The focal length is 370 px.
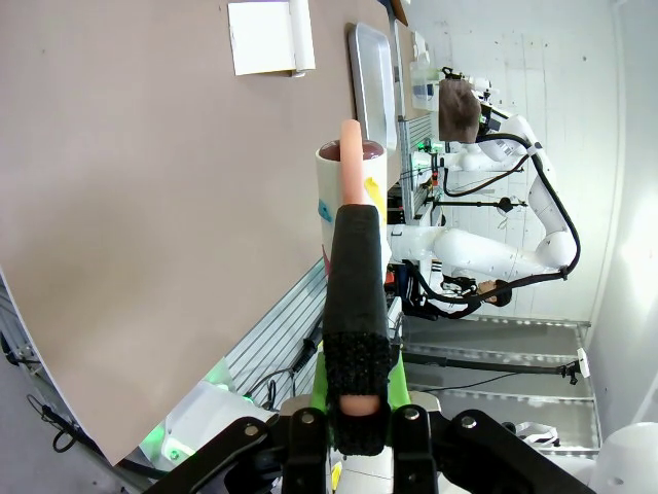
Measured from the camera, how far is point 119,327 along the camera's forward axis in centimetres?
30.9

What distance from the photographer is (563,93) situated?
2951 millimetres

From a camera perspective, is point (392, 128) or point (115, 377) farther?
point (392, 128)

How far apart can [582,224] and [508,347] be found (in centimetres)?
158.1

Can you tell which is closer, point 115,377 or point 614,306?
point 115,377

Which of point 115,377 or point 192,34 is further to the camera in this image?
point 192,34

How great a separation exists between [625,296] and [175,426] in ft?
12.683

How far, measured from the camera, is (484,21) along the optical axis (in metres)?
2.983

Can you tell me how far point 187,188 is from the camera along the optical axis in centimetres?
38.2

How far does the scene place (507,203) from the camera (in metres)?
2.459

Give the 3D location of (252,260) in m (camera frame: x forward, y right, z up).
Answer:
(0.506, -0.107, -0.012)

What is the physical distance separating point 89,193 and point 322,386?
27.2cm

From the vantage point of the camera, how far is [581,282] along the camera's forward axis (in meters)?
3.585

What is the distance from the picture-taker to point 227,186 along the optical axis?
44.6 cm

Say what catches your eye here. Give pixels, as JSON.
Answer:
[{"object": "cup", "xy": [328, 196]}]

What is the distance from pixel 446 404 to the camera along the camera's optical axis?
323.3 cm

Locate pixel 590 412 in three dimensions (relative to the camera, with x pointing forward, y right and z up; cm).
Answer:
(275.6, 253.0, -154.9)

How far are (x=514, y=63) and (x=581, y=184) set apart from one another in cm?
141.4
